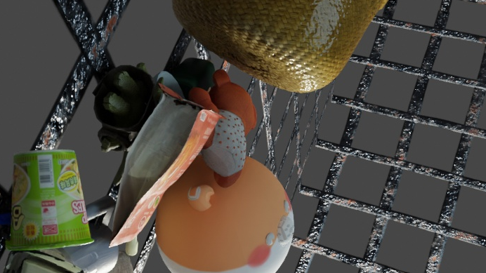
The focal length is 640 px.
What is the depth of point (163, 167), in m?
0.85
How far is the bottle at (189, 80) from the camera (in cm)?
113.5
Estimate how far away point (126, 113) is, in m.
0.86
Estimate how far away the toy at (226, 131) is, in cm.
107.0
